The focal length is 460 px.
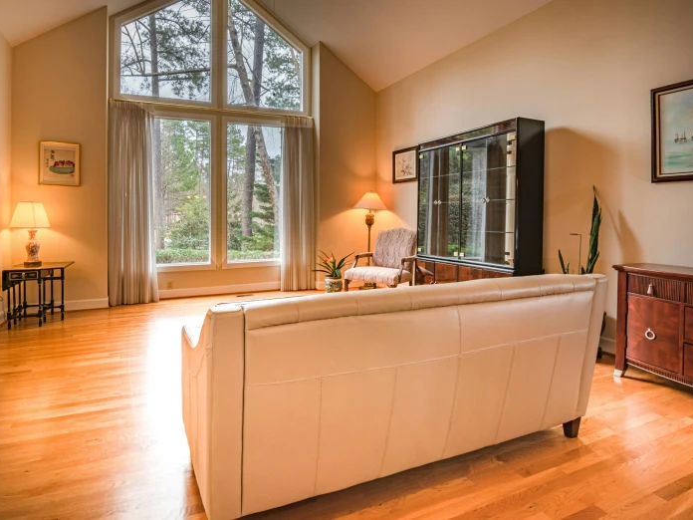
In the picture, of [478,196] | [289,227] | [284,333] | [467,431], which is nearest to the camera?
[284,333]

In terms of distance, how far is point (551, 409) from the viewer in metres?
2.11

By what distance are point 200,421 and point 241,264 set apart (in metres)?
4.92

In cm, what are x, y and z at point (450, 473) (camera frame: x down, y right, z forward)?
(90, 44, 194)

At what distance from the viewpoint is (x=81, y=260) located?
5201 millimetres

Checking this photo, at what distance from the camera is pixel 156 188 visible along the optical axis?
19.1 feet

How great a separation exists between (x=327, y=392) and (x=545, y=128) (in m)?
3.62

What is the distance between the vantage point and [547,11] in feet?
13.6

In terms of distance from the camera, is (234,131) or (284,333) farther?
(234,131)

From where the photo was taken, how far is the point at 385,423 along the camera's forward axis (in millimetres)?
1673

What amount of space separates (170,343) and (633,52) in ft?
14.2

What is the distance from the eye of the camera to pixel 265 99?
6.38 m

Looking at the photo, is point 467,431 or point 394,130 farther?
point 394,130

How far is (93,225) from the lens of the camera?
524 cm

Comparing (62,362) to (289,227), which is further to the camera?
(289,227)

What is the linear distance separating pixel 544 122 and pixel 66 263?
197 inches

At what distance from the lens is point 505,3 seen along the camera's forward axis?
4.38 meters

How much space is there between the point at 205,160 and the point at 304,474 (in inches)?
206

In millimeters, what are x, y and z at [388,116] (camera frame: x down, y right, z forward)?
(-2069, 605, 6622)

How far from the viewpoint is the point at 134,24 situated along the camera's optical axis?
562cm

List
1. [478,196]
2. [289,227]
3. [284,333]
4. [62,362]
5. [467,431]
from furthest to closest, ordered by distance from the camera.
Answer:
1. [289,227]
2. [478,196]
3. [62,362]
4. [467,431]
5. [284,333]

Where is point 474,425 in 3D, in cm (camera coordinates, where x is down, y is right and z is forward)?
(68, 52, 189)

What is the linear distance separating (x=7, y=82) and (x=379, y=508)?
5.36 meters
